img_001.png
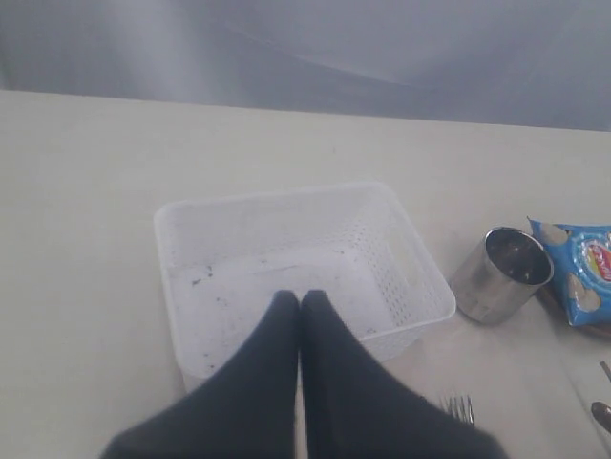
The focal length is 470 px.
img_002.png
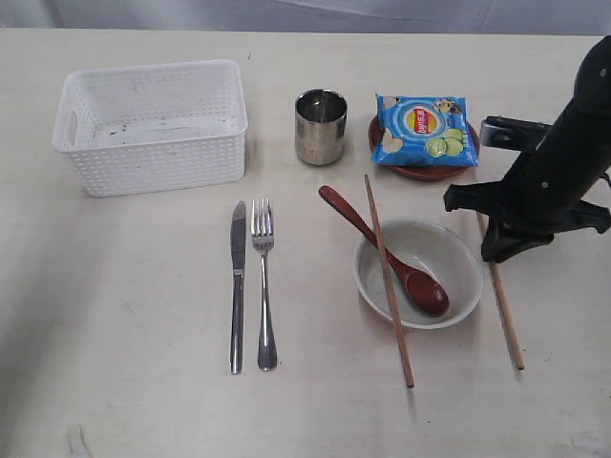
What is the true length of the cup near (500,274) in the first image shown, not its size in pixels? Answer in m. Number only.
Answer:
0.101
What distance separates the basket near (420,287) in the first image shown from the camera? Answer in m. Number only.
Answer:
0.424
